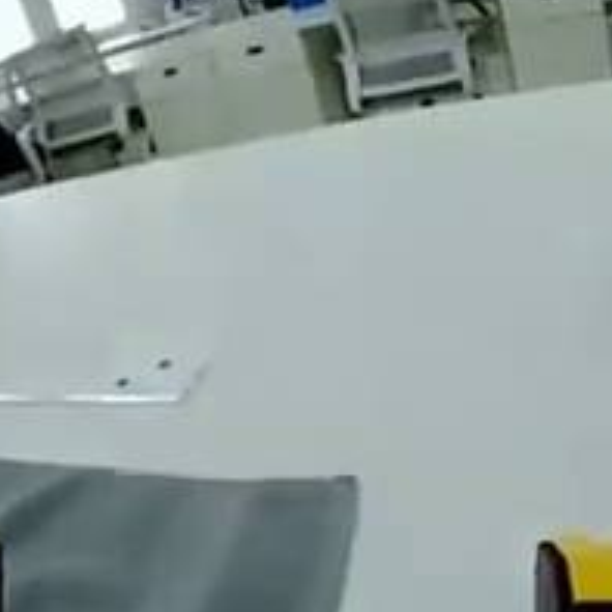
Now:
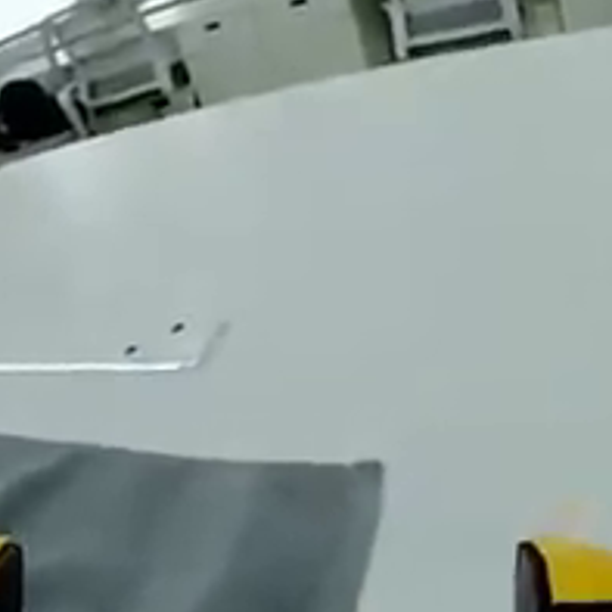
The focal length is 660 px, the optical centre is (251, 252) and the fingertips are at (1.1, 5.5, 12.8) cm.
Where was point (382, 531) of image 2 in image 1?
[359, 535]
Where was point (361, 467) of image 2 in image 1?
[340, 480]
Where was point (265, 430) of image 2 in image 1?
[251, 453]
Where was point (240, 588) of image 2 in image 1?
[238, 589]
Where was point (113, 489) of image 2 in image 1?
[114, 509]
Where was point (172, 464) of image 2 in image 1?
[168, 484]
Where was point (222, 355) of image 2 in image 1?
[207, 388]
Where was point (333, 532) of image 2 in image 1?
[318, 538]
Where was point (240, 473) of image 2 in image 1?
[231, 491]
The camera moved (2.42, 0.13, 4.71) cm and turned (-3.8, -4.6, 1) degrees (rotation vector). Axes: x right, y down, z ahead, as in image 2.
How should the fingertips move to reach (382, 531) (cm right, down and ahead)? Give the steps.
Same point in image 1: (359, 535)
Lens distortion: too large to triangulate
Depth: about 24.4 cm
Right of the camera: about 5.2 cm
Down from the camera: about 11.2 cm
Offset = (right, down, depth) - fingertips = (5.2, 11.2, 24.4) - (1.1, 5.5, 12.8) = (4.1, 5.7, 11.6) cm
Between the fingers? no
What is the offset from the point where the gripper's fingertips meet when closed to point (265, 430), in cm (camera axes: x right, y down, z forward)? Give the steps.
Same point in image 1: (251, 453)
Lens distortion: small
Corrected for the turn = (251, 453) rotated by (3.8, 4.6, -1) degrees = (307, 406)
Disparity in x = 307 - 265 = 42 px
Pixels from centre = 307 - 251 = 56 px
Depth = (focal length * move right - pixels from centre * move ahead) / disparity = (660 * 2.42 - 56 * 4.71) / 42 = (1597.2 - 263.76) / 42 = 1333.44 / 42 = 31.7 cm
Right of the camera: about 0.7 cm
Down from the camera: about 8.7 cm
Offset = (right, down, depth) - fingertips = (0.7, 8.7, 31.7) - (1.1, 5.5, 12.8) = (-0.4, 3.2, 18.9) cm
Between the fingers? no
